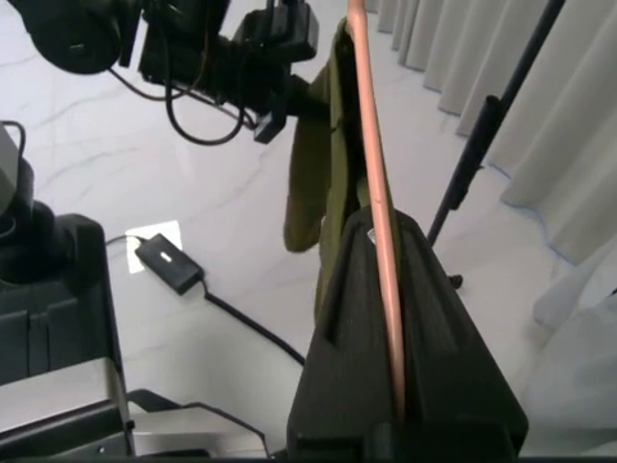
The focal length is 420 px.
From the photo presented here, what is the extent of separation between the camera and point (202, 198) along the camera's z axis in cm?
149.8

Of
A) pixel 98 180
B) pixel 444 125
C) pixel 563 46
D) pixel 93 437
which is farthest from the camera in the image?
pixel 444 125

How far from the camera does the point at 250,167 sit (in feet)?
5.28

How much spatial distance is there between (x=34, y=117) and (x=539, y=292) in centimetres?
194.1

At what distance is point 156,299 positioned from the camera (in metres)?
1.26

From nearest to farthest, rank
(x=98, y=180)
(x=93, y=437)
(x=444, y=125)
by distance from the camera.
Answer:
1. (x=93, y=437)
2. (x=98, y=180)
3. (x=444, y=125)

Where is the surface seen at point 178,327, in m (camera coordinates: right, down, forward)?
(-0.368, 0.271, 1.216)

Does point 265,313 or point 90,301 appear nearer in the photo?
point 90,301

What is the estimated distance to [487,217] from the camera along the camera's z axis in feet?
5.00

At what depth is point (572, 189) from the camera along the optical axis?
1342mm

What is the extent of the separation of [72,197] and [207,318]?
643mm

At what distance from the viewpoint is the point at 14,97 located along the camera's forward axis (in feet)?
5.55

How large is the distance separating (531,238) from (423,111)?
2.517 ft

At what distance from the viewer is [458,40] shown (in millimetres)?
1693

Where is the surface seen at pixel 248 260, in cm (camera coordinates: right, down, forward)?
(-19.0, 9.2, 137.5)

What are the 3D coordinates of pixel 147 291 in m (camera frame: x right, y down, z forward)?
(-0.473, 0.176, 1.271)

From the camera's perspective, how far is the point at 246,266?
1.36m

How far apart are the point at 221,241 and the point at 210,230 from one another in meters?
0.06

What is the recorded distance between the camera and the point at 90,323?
0.51 m

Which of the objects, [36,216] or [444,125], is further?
[444,125]

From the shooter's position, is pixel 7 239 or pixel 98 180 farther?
pixel 98 180

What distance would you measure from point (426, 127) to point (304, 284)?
94.7cm

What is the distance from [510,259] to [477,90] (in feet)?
2.25
